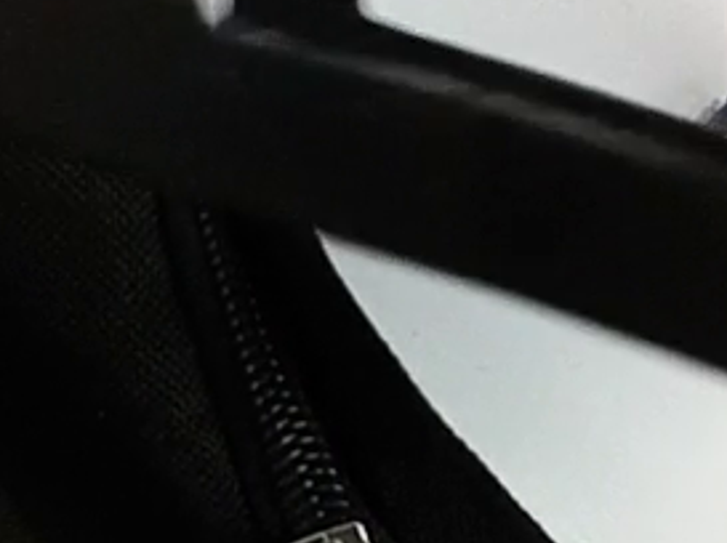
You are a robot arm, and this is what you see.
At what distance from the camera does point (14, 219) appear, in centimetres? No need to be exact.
11 cm
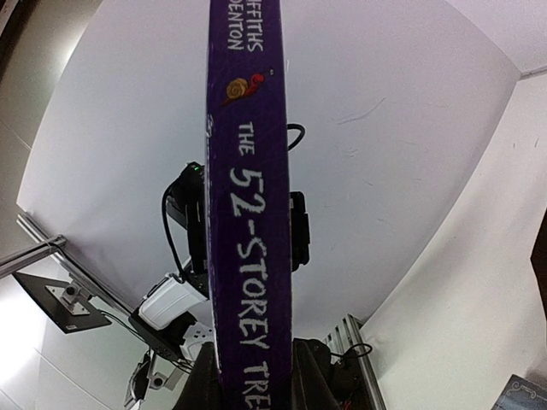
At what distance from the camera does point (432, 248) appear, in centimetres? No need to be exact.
54 cm
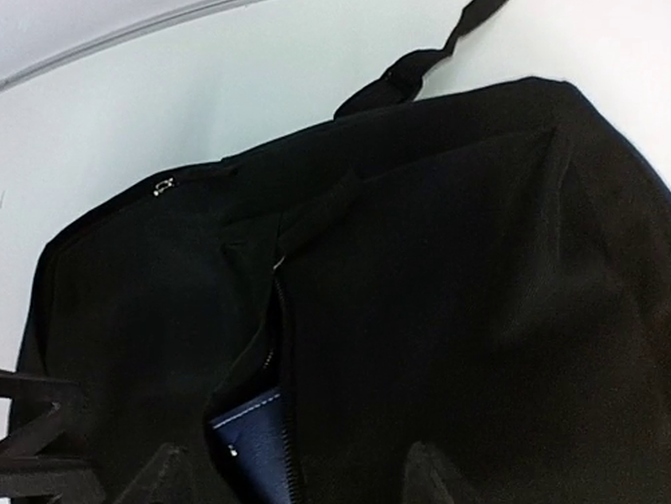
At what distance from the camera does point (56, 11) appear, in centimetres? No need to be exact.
46 cm
